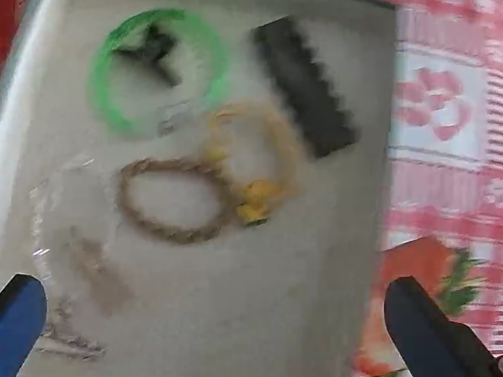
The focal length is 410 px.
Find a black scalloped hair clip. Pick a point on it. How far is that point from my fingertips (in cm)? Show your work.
Where the fingertips would meet: pixel (214, 267), depth ≈ 13.1 cm
Black scalloped hair clip: pixel (307, 89), depth ≈ 21.7 cm
Forward = object depth - fingertip depth = 21.7 - 13.1 = 8.6 cm
Right of the fingertips ≈ 5.1 cm
Down from the fingertips ≈ -7.3 cm
Total distance = √(forward² + right² + down²) = √(8.6² + 5.1² + (-7.3)²) = 12.4 cm
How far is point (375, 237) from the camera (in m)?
0.18
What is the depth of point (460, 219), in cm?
20.6
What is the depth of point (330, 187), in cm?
21.2
